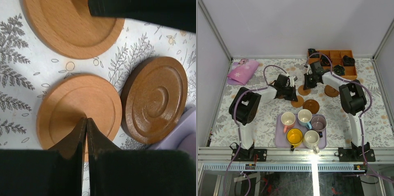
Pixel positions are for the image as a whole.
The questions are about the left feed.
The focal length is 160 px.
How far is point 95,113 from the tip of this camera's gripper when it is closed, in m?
0.013

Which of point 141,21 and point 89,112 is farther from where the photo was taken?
point 89,112

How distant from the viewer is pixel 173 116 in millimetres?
221

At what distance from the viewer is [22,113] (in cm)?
12.5

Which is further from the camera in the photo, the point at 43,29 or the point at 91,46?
the point at 91,46

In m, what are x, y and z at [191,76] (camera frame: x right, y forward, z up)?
(0.138, 0.241, 0.031)

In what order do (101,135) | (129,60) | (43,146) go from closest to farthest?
(101,135) < (43,146) < (129,60)

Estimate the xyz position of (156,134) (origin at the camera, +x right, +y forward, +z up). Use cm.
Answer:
(7.5, 20.9, -4.7)

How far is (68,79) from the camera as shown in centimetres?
13.4

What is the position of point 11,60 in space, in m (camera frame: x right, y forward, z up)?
(-0.063, 0.112, 0.027)

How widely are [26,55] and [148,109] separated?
14.6 centimetres

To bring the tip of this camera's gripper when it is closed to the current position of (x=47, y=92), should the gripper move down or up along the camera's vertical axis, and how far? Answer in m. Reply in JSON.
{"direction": "up", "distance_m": 0.026}

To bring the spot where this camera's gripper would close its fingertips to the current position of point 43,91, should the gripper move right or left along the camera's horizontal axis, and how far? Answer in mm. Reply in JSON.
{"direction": "left", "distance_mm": 33}

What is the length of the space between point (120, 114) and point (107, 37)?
0.078 metres

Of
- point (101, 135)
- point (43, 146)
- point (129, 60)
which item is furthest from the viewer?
point (129, 60)

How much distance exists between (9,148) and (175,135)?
0.755ft

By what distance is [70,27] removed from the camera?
123mm

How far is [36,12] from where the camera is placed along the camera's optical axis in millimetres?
108

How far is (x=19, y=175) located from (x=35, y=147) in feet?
0.388

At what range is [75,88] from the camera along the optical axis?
5.40 inches

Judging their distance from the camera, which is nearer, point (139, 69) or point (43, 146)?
point (43, 146)

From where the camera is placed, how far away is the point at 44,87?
130 mm

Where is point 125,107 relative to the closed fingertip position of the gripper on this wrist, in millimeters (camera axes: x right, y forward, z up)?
(40, 21, 11)

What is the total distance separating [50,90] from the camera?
0.131m

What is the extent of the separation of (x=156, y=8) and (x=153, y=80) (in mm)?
100

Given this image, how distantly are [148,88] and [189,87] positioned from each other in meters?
0.102

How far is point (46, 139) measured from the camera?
0.133 metres
